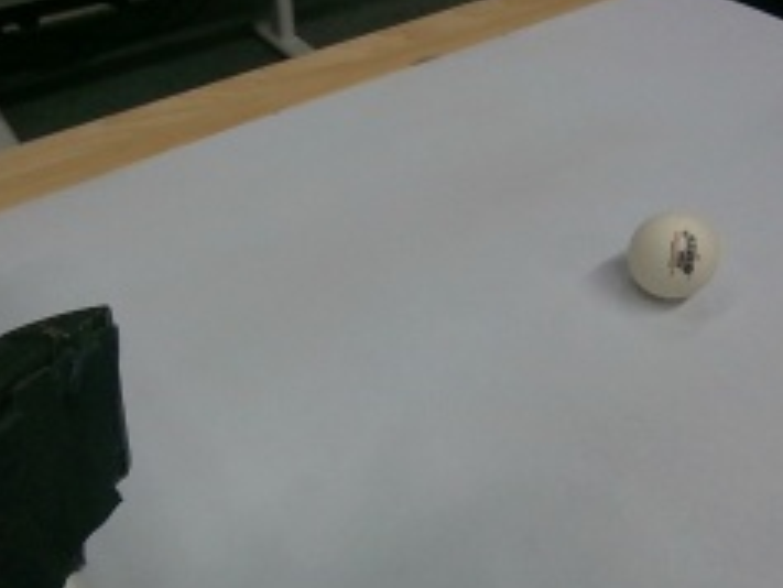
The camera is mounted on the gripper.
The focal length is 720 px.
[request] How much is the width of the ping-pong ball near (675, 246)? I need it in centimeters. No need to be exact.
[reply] 4 cm
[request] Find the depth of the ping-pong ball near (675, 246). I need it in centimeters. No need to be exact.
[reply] 31 cm
